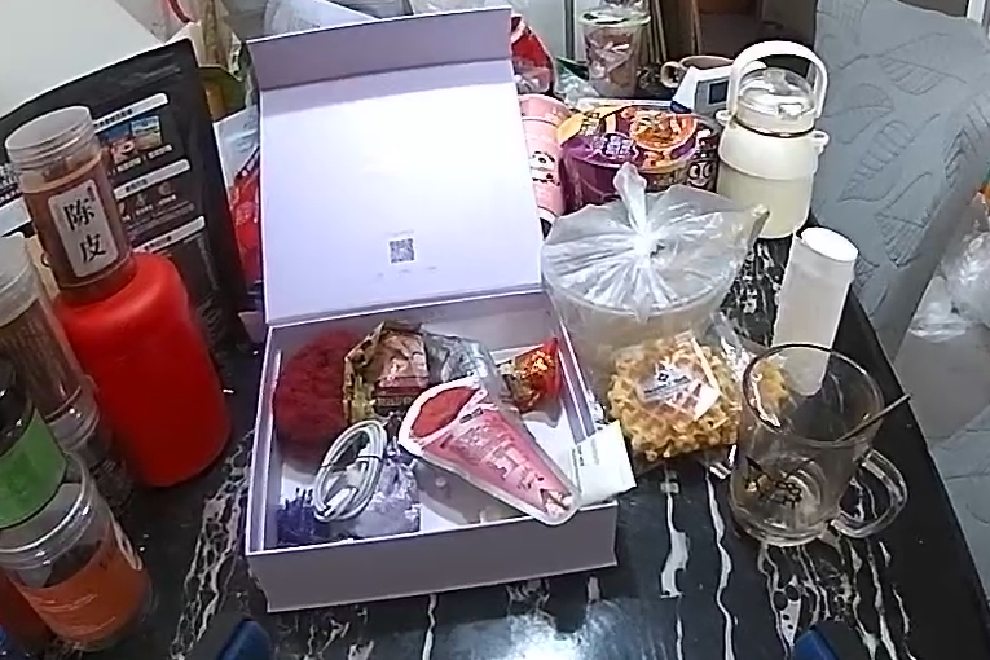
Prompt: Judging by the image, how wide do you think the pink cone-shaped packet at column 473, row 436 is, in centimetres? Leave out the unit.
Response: 5.4

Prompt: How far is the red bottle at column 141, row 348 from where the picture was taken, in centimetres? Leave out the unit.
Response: 47.5

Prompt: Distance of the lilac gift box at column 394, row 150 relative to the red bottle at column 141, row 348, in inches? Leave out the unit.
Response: 10.7

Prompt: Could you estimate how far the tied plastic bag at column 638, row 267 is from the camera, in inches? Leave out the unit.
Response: 22.1

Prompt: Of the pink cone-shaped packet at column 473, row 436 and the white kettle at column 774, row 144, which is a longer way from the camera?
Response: white kettle

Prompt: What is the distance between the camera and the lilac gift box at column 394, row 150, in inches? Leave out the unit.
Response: 24.7

